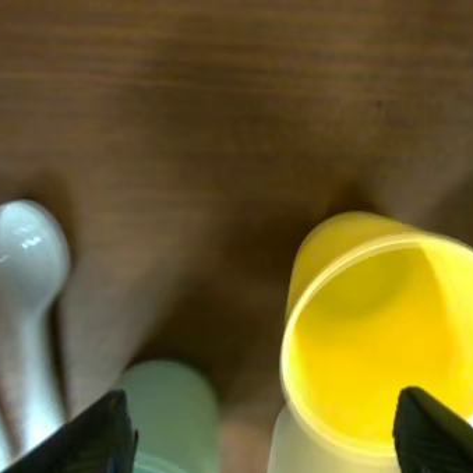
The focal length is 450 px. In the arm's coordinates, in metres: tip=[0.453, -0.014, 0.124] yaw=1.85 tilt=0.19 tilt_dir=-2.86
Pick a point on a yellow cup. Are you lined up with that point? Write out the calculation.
Yellow cup: at (405, 318)
Spot straight below the gripper: (269, 250)
Gap right in the image ≈ 0.060 m
Gap up in the image ≈ -0.022 m
Image right, in the arm's axes = (cos(yaw), sin(yaw)) = (cos(1.85), sin(1.85)) = (-0.276, 0.961)
Image up, in the arm's axes = (-sin(yaw), cos(yaw)) = (-0.961, -0.276)
Move = gap right * image right + gap up * image up = 0.060 * (-0.276, 0.961) + (-0.022) * (-0.961, -0.276) = (0.005, 0.064) m
Goal = tip + move = (0.453, -0.014) + (0.005, 0.064) = (0.458, 0.050) m
Distance to move = sqrt(0.005^2 + 0.064^2) = 0.064 m
Lined up (within 0.02 m)? 0.064 >= 0.02, so no
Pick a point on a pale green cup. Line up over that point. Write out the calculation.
Pale green cup: at (173, 403)
Spot straight below the gripper: (269, 250)
Gap right in the image ≈ -0.041 m
Gap up in the image ≈ -0.060 m
Image right, in the arm's axes = (cos(yaw), sin(yaw)) = (cos(1.85), sin(1.85)) = (-0.276, 0.961)
Image up, in the arm's axes = (-sin(yaw), cos(yaw)) = (-0.961, -0.276)
Move = gap right * image right + gap up * image up = -0.041 * (-0.276, 0.961) + (-0.060) * (-0.961, -0.276) = (0.069, -0.023) m
Goal = tip + move = (0.453, -0.014) + (0.069, -0.023) = (0.522, -0.037) m
Distance to move = sqrt(0.069^2 + (-0.023)^2) = 0.073 m
Already lined up (within 0.02 m)? 0.073 >= 0.02, so no
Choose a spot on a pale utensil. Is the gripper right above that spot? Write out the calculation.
Pale utensil: at (27, 250)
Spot straight below the gripper: (269, 250)
Gap right in the image ≈ -0.116 m
Gap up in the image ≈ 0.000 m
Image right, in the arm's axes = (cos(yaw), sin(yaw)) = (cos(1.85), sin(1.85)) = (-0.276, 0.961)
Image up, in the arm's axes = (-sin(yaw), cos(yaw)) = (-0.961, -0.276)
Move = gap right * image right + gap up * image up = -0.116 * (-0.276, 0.961) + 0.000 * (-0.961, -0.276) = (0.032, -0.111) m
Goal = tip + move = (0.453, -0.014) + (0.032, -0.111) = (0.485, -0.125) m
Distance to move = sqrt(0.032^2 + (-0.111)^2) = 0.116 m
Lined up (within 0.02 m)? 0.116 >= 0.02, so no
